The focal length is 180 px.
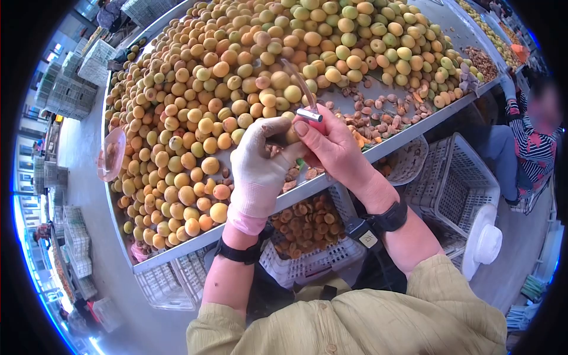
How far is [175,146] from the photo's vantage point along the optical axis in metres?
0.356

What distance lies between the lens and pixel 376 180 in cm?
22.7

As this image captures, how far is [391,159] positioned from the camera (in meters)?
0.720

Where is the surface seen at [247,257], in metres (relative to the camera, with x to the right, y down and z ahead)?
(-0.068, 0.118, 0.250)

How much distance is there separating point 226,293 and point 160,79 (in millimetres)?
514

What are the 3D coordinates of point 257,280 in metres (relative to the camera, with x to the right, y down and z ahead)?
(-0.071, 0.209, 0.329)

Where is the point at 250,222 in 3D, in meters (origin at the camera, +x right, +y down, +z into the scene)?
(-0.054, 0.056, 0.227)

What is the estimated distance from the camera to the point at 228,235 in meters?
0.240

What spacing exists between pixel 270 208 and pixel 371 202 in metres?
0.139

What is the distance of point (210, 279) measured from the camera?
0.240 metres

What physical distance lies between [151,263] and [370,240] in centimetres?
52.9

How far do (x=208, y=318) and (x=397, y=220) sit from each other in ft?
1.057

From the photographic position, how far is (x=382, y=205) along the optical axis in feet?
0.756

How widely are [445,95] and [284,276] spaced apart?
2.694 ft

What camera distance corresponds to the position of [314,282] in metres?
0.470

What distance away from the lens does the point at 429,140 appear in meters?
0.738

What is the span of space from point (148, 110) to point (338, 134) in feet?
1.650

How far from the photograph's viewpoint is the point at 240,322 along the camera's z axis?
0.738 feet
